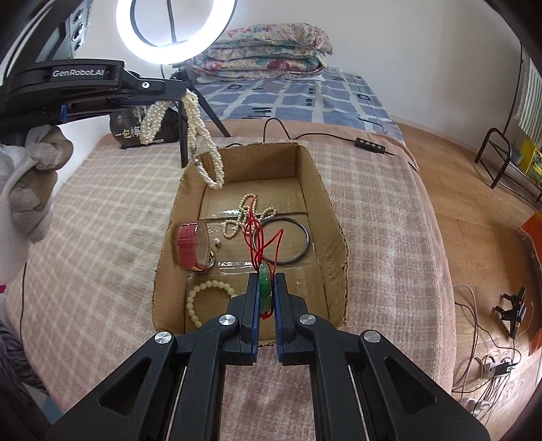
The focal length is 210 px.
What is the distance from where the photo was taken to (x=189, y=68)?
84.7 centimetres

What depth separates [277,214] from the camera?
0.922ft

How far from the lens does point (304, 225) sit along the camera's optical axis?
269 millimetres

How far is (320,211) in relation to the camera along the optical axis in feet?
0.774

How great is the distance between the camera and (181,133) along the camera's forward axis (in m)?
0.362

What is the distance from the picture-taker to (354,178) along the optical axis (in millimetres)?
327

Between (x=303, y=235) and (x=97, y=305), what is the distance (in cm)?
30.9

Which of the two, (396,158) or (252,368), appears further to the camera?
(396,158)

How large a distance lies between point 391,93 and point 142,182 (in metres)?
1.598

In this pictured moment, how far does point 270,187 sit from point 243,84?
77.9 cm

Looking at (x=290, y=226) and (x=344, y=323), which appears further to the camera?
(x=290, y=226)

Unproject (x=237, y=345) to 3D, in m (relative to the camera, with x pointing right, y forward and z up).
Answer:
(-0.011, 0.067, -0.044)

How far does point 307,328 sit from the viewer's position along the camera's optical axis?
0.237 feet

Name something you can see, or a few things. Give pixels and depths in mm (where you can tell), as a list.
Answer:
- red watch [191, 246]: 197 mm
- bed [102, 210]: 326 mm
- dark bangle [288, 243]
- cardboard box [331, 218]: 206 mm
- beaded bracelet [203, 299]
- small pearl strand [246, 214]

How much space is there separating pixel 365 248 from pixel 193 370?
9.54 inches

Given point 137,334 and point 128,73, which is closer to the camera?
point 128,73

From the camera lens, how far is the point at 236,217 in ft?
0.927

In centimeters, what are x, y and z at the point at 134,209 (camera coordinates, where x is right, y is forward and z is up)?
(-23.4, 31.8, 2.9)
